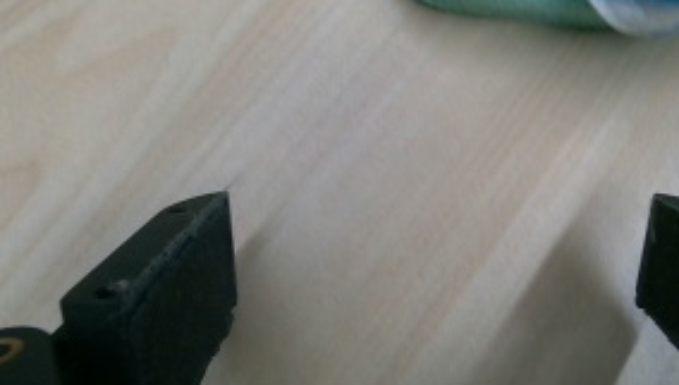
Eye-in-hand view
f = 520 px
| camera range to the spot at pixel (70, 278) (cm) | 11.0 |
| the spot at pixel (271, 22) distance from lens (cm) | 12.7 |
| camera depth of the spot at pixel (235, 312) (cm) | 10.6 |
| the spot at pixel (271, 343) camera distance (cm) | 10.4 |
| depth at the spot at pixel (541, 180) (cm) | 11.1 |
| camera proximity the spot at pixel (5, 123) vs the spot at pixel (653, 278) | spot at pixel (653, 278) |
